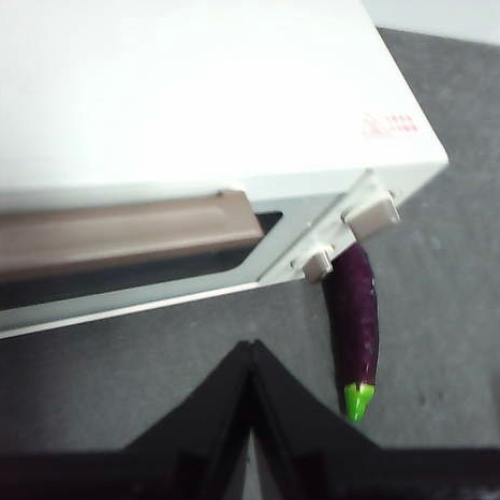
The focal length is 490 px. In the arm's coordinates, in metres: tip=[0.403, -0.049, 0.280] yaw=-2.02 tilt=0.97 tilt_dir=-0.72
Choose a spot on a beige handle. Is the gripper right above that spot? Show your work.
Beige handle: pixel (92, 237)
Going straight down, the gripper lands at: (113, 497)
Error right in the picture: about -0.046 m
Error up in the picture: about 0.077 m
Picture right, in the arm's axes = (cos(yaw), sin(yaw)) = (cos(-2.02), sin(-2.02)) = (-0.434, -0.901)
Picture up, in the arm's axes = (-sin(yaw), cos(yaw)) = (0.901, -0.434)
Move = error right * picture right + error up * picture up = -0.046 * (-0.434, -0.901) + 0.077 * (0.901, -0.434) = (0.089, 0.008) m
Target = tip + move = (0.403, -0.049) + (0.089, 0.008) = (0.492, -0.041) m
Length of the move = sqrt(0.089^2 + 0.008^2) = 0.089 m
Lined up (within 0.02 m)? 0.089 >= 0.02, so no
